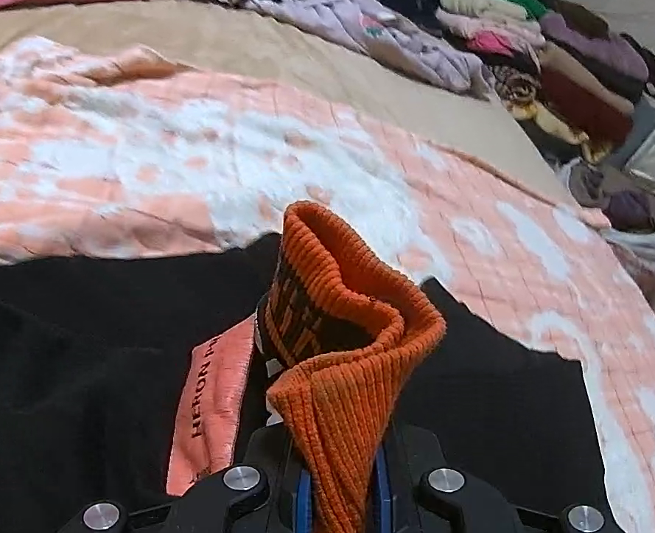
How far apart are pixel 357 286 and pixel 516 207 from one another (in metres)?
0.569

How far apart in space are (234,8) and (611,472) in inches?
35.91

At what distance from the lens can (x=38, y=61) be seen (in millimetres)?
356

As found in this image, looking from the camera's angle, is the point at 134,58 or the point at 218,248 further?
the point at 134,58

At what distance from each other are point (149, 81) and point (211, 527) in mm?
459

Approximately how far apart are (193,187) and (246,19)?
563mm

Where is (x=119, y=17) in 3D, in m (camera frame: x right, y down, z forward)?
(-0.309, -0.371, 0.549)

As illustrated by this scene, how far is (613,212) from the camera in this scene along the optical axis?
135.0 centimetres

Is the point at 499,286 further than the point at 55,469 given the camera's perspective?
Yes

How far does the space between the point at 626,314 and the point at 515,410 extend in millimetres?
361

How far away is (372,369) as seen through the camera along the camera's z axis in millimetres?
79

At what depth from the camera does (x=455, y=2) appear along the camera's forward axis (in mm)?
1529

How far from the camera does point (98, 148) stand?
31.2 cm

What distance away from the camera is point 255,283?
0.260 m

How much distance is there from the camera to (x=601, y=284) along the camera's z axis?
1.770ft

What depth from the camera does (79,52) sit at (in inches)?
16.76

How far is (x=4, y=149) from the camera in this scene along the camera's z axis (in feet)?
0.891

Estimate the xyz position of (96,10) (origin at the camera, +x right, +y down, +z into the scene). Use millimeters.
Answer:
(-351, -388, 542)

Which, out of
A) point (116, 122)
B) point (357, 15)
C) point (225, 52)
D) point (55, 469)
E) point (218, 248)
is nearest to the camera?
point (55, 469)

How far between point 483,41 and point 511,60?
123mm

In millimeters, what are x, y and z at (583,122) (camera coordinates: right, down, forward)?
(1024, -593, 1558)

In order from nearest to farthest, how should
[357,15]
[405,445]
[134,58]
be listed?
1. [405,445]
2. [134,58]
3. [357,15]
